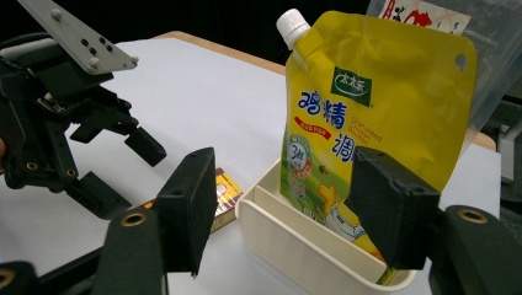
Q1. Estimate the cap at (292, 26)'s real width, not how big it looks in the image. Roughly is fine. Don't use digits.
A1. Two centimetres

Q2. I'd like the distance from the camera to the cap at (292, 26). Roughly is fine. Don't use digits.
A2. Nineteen centimetres

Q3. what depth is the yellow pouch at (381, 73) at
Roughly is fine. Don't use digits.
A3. Fifteen centimetres

